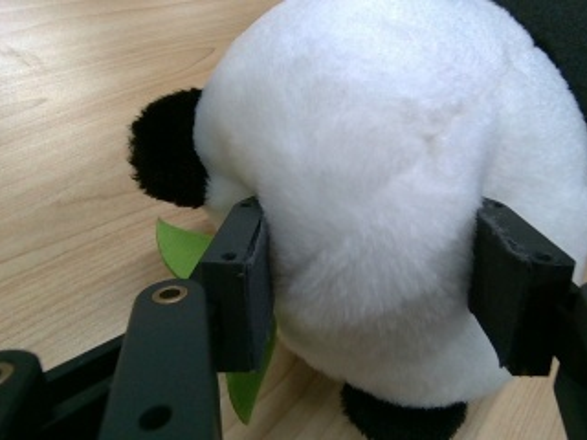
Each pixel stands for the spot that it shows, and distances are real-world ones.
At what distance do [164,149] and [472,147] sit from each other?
93 millimetres

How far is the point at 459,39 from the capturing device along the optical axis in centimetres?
9.5

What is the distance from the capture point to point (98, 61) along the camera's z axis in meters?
0.216

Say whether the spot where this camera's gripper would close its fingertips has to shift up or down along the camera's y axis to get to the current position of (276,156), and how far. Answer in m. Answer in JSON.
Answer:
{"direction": "up", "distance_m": 0.023}

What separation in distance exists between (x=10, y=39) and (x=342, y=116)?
20.4 cm

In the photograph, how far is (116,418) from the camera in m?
0.048

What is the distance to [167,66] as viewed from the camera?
0.226 meters

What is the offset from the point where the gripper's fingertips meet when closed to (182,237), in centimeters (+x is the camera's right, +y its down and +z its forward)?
(-5.9, -0.1, 3.7)

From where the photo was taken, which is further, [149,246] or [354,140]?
[149,246]

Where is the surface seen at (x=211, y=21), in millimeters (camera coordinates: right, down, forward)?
(-52, -129, 263)

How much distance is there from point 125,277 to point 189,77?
124 mm

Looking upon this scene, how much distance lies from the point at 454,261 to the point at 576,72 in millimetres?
68

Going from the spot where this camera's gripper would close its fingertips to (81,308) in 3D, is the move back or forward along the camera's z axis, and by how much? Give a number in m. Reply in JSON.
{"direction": "forward", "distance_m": 0.031}

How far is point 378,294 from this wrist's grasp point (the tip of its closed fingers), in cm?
2.1

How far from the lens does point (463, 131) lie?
3.60 inches

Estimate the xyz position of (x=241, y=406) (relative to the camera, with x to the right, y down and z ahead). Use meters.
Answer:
(-0.013, 0.047, 0.102)

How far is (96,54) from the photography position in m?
0.219

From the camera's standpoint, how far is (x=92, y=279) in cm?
14.9

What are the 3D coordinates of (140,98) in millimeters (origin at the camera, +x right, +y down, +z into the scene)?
(-77, -62, 208)

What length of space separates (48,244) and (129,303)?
0.038 meters

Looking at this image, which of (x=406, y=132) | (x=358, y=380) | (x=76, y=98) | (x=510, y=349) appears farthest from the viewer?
(x=76, y=98)

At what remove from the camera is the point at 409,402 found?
0.109 meters

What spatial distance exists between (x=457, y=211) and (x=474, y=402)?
11.0 cm

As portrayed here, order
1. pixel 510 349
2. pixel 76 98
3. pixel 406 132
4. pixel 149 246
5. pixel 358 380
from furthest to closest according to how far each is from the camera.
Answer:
1. pixel 76 98
2. pixel 149 246
3. pixel 358 380
4. pixel 406 132
5. pixel 510 349

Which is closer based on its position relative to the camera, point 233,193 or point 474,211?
point 474,211

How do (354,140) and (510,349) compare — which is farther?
(354,140)

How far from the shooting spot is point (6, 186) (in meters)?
0.163
